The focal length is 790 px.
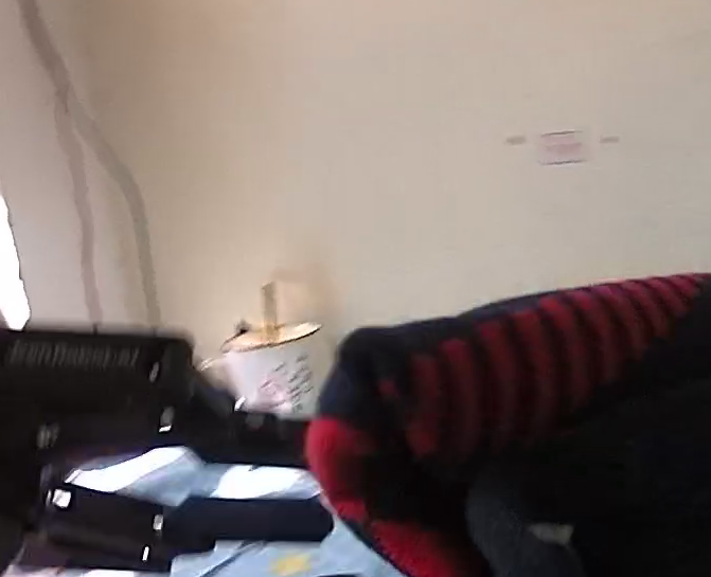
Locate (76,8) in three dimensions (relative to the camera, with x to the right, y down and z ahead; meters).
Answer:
(-0.342, -0.338, 0.866)

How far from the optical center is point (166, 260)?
86.8 centimetres

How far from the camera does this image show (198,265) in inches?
33.19

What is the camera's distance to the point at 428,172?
0.665m

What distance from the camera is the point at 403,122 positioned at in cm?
66.7

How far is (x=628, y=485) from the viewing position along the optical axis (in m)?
0.101

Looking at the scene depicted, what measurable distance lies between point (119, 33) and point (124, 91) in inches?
2.71

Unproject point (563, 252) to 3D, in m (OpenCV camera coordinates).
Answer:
(0.165, -0.031, 0.617)

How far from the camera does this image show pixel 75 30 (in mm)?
866

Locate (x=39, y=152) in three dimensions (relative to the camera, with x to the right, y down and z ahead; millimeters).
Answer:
(-353, -157, 819)

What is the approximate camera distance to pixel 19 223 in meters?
0.801

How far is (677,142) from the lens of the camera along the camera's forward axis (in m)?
0.549

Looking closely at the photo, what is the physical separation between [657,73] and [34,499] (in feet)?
1.695

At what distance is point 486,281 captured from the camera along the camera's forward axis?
658 mm

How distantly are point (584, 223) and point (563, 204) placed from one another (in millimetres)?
23
